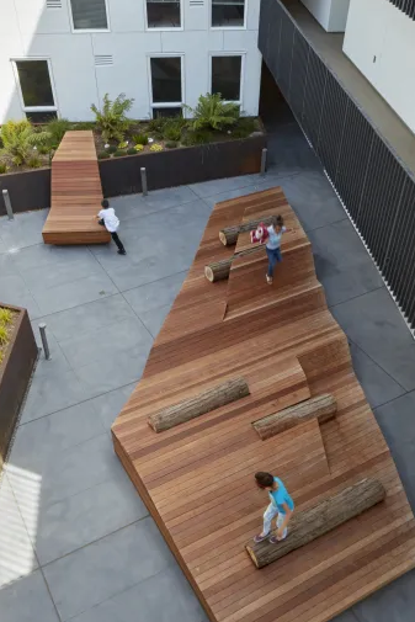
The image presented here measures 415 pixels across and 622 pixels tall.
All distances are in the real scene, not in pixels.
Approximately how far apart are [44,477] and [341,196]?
6.51 m

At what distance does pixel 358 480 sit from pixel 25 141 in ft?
37.8

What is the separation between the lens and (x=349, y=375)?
1007 centimetres

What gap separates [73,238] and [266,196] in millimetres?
4724

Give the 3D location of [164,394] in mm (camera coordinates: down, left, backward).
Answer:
(1344, 692, -9455)

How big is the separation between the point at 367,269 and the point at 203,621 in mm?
8208

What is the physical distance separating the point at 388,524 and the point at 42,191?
434 inches

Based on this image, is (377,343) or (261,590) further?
(377,343)

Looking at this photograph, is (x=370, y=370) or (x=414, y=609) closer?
(x=414, y=609)

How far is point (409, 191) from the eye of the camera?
737 centimetres

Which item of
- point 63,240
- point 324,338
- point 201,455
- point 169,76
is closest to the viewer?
point 201,455

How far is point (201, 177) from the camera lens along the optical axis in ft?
52.3

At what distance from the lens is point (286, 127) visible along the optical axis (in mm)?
18364

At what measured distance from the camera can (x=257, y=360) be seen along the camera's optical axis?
1003cm

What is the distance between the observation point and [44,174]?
14443mm

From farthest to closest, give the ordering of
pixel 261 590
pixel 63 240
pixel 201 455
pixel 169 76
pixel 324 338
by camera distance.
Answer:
1. pixel 169 76
2. pixel 63 240
3. pixel 324 338
4. pixel 201 455
5. pixel 261 590

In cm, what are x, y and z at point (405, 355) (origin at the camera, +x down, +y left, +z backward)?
(82, -367, -1097)

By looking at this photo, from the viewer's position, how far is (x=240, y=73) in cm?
1695

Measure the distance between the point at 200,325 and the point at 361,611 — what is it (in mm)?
5192

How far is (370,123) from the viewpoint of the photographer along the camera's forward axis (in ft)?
27.4

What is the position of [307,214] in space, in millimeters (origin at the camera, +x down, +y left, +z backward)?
(-2365, -2457, -14641)

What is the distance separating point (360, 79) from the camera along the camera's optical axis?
11811mm
